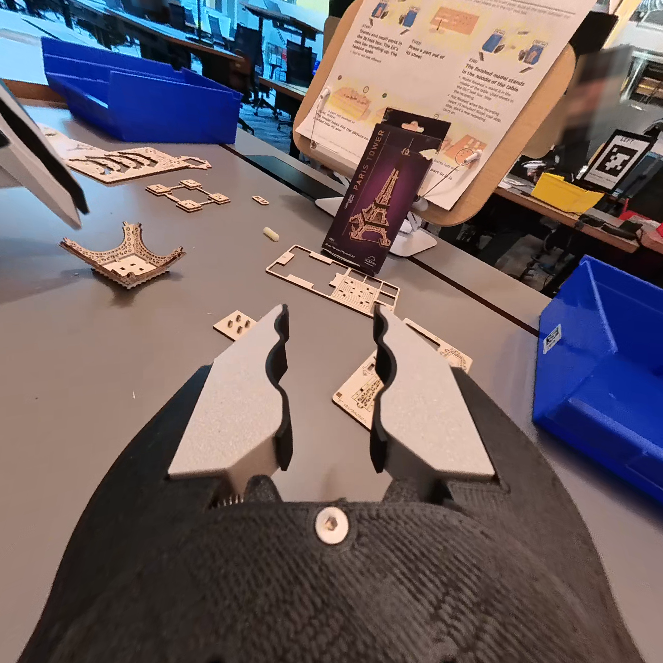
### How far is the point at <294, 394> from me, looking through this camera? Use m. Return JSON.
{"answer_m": 0.229}

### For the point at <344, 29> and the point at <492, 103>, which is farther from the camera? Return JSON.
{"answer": "point at <344, 29>"}

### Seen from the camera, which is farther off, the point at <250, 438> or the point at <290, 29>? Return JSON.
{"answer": "point at <290, 29>"}

